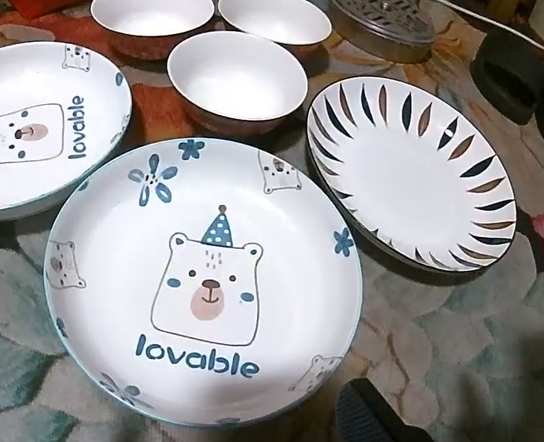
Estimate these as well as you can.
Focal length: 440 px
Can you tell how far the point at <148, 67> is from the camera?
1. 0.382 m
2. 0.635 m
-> 1. 0.382 m
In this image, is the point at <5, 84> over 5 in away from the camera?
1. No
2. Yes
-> 2. Yes
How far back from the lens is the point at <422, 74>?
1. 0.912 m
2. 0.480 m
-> 2. 0.480 m
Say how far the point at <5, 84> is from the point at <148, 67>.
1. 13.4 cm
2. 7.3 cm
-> 1. 13.4 cm
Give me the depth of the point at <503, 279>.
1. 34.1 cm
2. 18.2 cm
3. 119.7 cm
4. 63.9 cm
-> 1. 34.1 cm
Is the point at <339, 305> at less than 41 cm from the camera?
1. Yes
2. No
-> 1. Yes
